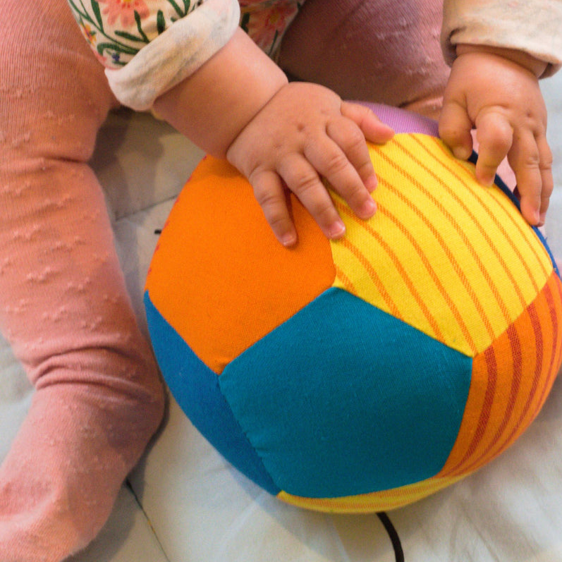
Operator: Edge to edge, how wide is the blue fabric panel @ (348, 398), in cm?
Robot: 10.1 cm.
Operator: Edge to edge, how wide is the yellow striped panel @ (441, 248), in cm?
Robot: 9.3 cm.
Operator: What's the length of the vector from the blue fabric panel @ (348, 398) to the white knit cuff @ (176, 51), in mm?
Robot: 177 mm.
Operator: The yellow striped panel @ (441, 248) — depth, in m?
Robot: 0.382 m.
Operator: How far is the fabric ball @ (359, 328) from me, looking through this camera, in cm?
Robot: 37.4 cm.
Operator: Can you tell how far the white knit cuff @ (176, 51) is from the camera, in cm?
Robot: 41.2 cm.
